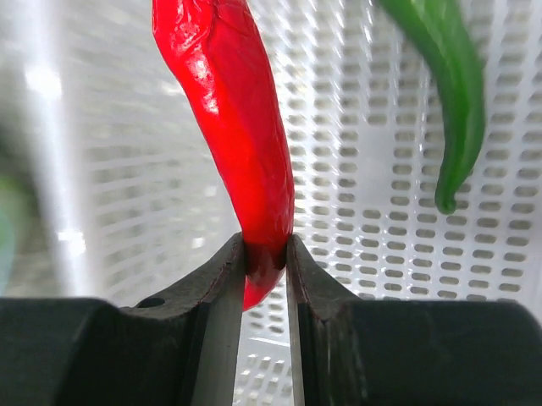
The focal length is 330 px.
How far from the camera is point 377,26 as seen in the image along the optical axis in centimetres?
17.9

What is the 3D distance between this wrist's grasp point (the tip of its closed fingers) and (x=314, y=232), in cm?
7.6

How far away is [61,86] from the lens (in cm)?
13.5

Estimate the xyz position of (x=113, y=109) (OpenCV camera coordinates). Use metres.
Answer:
(-0.076, -0.043, 0.154)

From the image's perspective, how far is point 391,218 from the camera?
202 mm

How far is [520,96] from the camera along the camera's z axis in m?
0.167

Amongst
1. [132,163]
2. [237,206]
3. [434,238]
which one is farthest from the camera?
[434,238]

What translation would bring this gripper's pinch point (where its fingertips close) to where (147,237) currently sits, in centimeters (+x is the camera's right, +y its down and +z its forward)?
(-6.5, 0.1, 3.1)

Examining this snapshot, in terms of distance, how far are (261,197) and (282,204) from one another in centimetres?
1.1

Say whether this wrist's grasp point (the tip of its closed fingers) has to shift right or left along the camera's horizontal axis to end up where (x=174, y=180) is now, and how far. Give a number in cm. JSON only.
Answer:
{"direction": "left", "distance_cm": 5.4}

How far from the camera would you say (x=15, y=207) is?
300 millimetres

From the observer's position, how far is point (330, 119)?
0.651 ft

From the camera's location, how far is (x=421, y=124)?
18.4 centimetres

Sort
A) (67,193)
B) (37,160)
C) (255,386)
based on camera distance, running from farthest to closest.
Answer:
(37,160) > (255,386) > (67,193)

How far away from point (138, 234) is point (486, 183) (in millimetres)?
190

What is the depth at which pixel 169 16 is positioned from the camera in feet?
0.301

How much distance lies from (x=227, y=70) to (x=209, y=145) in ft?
0.082

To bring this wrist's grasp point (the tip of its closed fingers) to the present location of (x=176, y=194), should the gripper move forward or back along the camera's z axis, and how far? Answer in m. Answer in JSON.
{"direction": "forward", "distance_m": 0.044}

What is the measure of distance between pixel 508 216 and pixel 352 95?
10.9cm

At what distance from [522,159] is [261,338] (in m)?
0.205

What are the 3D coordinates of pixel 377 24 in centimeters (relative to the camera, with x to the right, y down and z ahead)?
(5.4, -9.6, 17.8)

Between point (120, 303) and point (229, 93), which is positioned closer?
point (229, 93)

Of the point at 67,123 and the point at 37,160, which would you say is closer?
the point at 67,123

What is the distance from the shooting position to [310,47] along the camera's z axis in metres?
0.192

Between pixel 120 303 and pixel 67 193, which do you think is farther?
pixel 120 303

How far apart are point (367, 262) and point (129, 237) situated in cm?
14.2

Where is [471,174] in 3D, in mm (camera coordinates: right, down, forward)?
(107, -15, 182)
